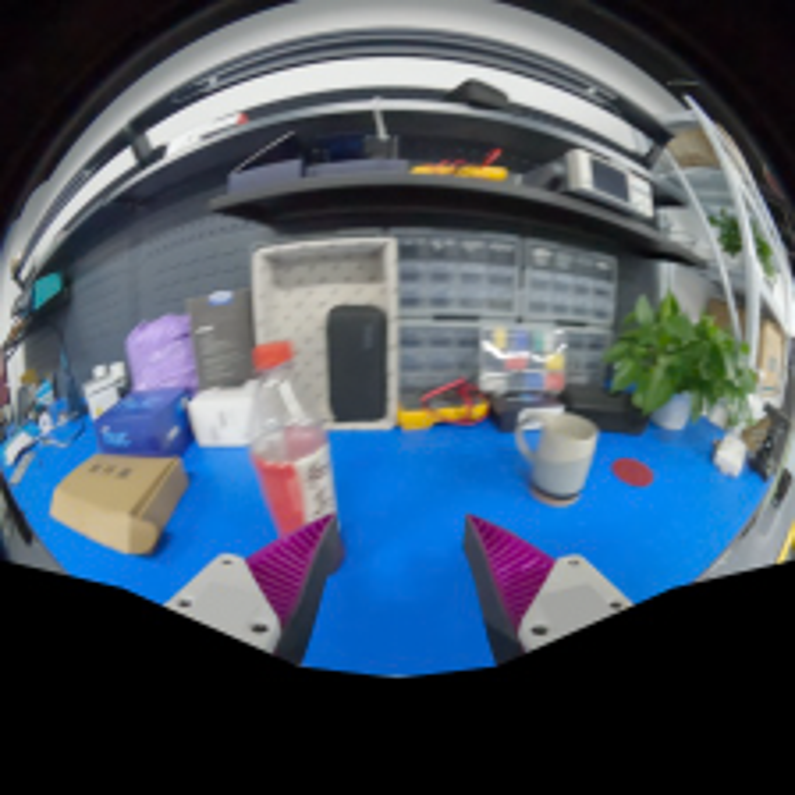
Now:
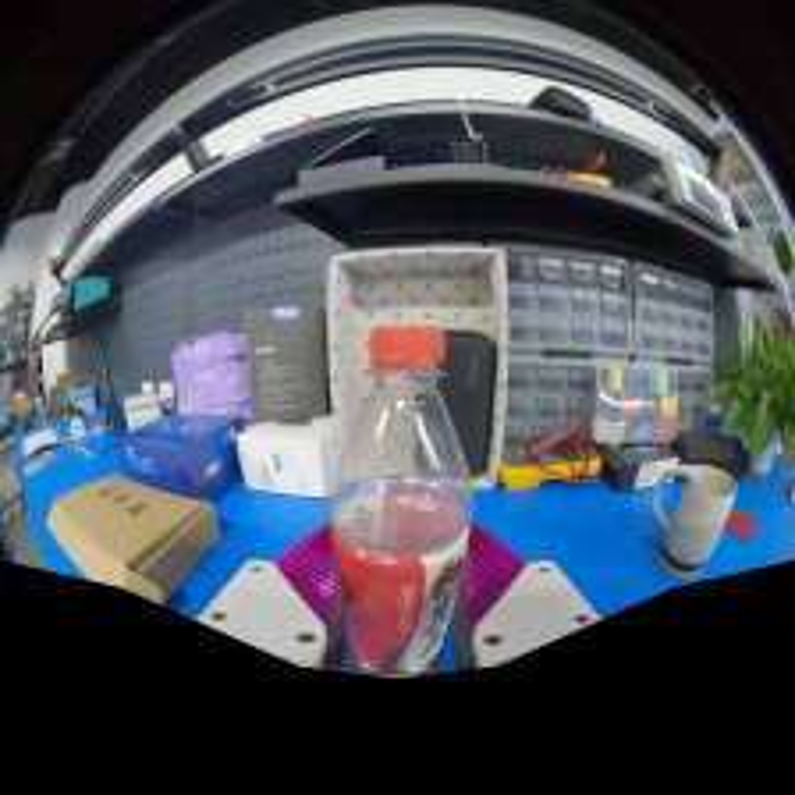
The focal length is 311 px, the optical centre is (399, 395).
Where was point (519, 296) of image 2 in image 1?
[412, 272]
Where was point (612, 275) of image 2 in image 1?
[501, 250]
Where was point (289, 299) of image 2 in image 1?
[222, 280]
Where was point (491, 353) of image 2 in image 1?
[381, 322]
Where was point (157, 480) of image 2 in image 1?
[131, 450]
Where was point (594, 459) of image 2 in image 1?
[478, 405]
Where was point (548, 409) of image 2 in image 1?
[440, 363]
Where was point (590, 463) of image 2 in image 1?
[474, 408]
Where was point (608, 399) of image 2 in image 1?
[492, 355]
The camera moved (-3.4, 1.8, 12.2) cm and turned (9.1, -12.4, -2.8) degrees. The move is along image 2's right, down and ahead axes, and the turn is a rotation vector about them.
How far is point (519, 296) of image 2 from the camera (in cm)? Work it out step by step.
In image 1: (412, 272)
Lens distortion: too large to triangulate
Estimated depth ≈ 45.8 cm
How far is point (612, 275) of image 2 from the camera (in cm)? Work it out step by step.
In image 1: (501, 250)
Lens distortion: too large to triangulate
Estimated depth ≈ 41.5 cm
